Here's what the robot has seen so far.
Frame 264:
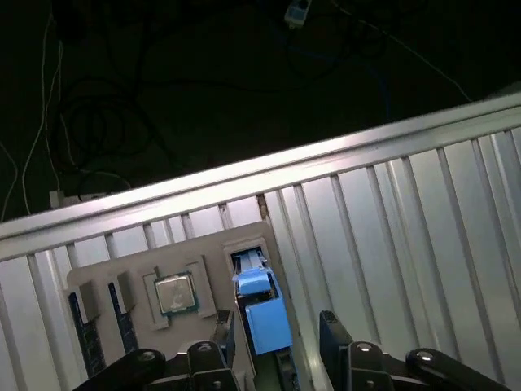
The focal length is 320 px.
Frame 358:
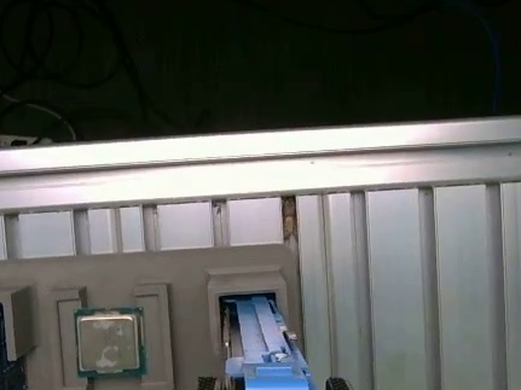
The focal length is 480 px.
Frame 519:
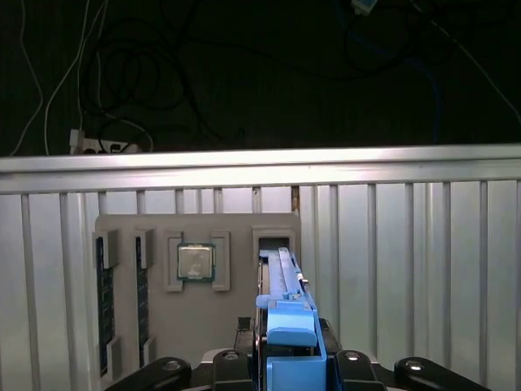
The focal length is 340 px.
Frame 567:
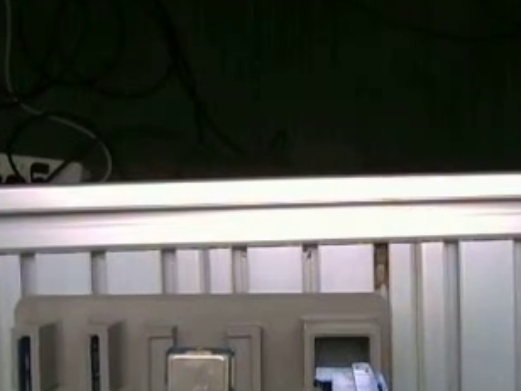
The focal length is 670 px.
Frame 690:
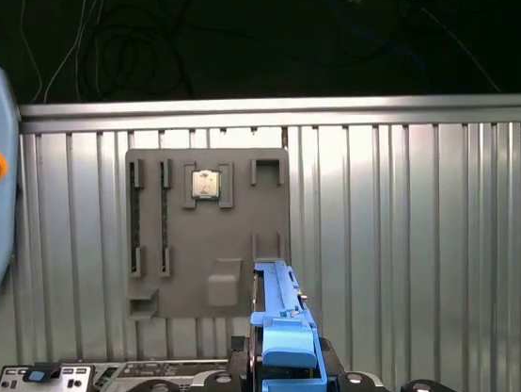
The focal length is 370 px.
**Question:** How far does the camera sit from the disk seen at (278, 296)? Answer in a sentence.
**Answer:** I'd say 0.177 metres.

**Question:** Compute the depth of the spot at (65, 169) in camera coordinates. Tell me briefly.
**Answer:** Estimated at 0.482 metres.

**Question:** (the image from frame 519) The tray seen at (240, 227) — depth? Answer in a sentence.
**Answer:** That's 0.348 metres.

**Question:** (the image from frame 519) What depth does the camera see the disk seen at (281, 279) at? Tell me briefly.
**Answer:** 0.182 metres, roughly.

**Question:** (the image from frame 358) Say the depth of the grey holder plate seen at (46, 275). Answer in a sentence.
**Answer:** It's roughly 0.261 metres from the lens.

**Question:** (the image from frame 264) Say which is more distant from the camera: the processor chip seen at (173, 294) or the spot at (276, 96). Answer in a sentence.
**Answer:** I think the spot at (276, 96).

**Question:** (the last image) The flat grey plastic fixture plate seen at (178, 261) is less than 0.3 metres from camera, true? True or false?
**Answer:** false

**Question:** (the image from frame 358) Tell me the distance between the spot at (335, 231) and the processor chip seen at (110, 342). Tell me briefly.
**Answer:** Somewhere around 0.139 metres.

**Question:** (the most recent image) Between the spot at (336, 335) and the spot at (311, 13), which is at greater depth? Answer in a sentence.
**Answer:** I'd go with the spot at (311, 13).

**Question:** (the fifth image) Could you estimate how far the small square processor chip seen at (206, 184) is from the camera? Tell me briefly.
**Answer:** Maybe 0.465 metres.

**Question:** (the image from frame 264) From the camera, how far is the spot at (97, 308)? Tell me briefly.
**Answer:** 0.311 metres, roughly.

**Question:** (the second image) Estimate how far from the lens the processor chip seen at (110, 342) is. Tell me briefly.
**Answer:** 0.250 metres from the camera.

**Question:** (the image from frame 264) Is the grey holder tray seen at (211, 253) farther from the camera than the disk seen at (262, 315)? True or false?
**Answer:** true

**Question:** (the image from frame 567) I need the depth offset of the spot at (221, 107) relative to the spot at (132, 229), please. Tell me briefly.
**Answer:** Around 0.850 metres, I think.

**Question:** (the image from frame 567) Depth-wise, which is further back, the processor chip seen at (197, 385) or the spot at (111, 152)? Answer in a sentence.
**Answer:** The spot at (111, 152) is further.

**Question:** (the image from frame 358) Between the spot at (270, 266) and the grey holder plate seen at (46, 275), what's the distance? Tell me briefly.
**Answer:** 0.124 metres

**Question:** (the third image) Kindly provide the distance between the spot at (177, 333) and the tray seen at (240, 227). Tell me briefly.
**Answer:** Close to 0.127 metres.

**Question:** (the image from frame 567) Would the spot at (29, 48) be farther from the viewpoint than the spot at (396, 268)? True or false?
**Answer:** true

